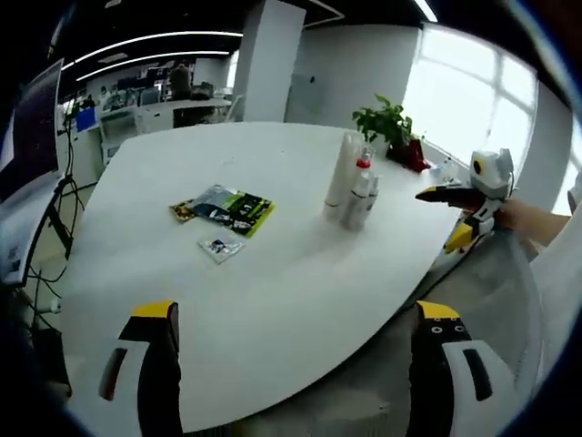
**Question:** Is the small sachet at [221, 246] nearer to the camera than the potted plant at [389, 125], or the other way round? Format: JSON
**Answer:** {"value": "small sachet"}

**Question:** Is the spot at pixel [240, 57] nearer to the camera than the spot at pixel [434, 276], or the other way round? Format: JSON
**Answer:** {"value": "spot at pixel [434, 276]"}

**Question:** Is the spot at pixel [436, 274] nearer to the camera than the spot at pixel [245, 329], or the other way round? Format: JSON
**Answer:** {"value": "spot at pixel [245, 329]"}

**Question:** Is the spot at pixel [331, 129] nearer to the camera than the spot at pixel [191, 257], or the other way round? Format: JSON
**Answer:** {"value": "spot at pixel [191, 257]"}

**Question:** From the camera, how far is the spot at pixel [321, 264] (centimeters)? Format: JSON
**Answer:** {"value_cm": 31.0}

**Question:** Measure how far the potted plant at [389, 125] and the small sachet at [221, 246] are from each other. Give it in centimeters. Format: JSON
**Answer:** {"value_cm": 100.5}

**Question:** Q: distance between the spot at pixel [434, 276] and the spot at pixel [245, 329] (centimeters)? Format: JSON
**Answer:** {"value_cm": 35.7}

